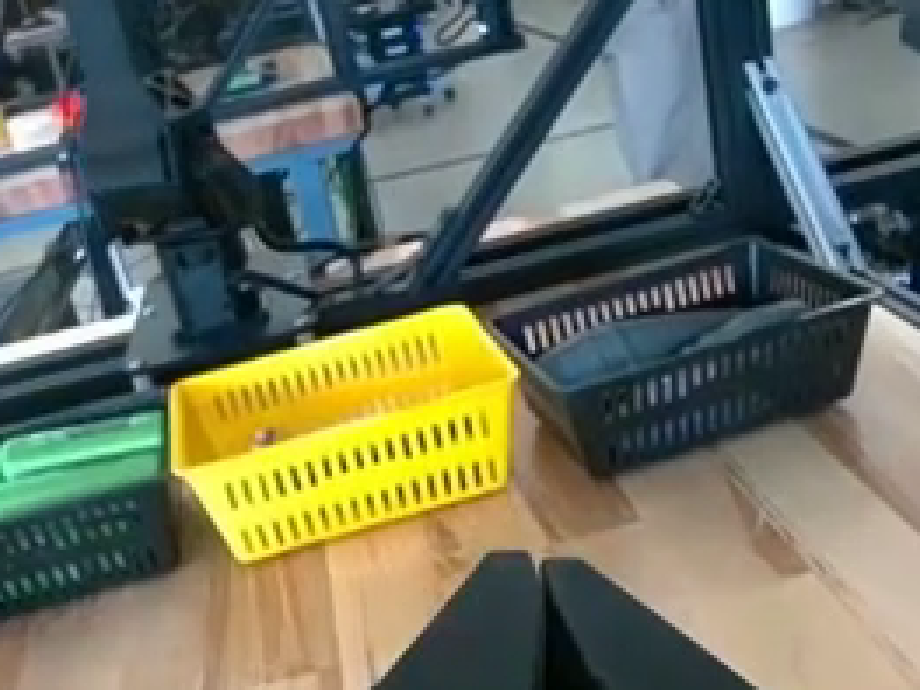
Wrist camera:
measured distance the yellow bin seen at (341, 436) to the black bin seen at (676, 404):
6 in.
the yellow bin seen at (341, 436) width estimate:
6 in.
